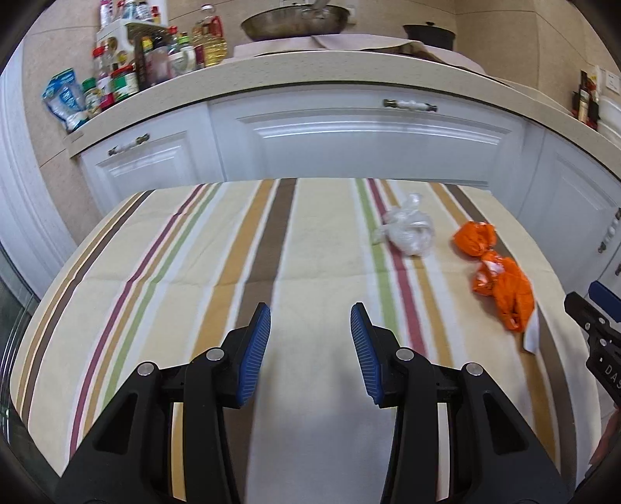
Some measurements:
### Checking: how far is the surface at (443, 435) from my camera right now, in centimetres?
Estimated at 10.8 centimetres.

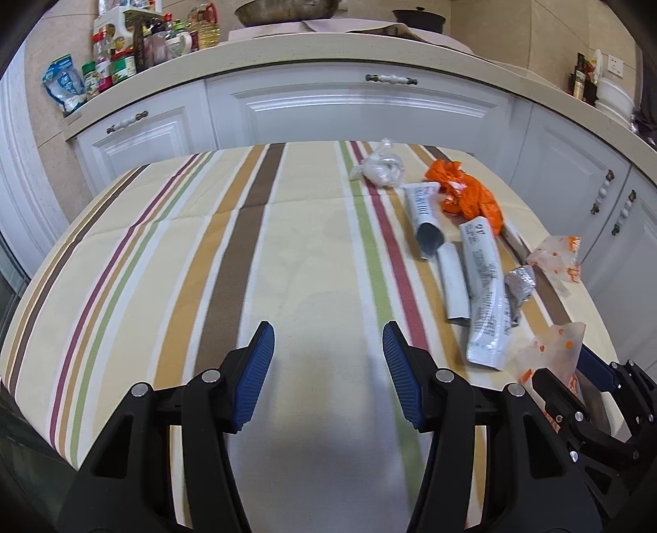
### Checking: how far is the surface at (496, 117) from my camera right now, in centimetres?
Estimated at 50.6 centimetres.

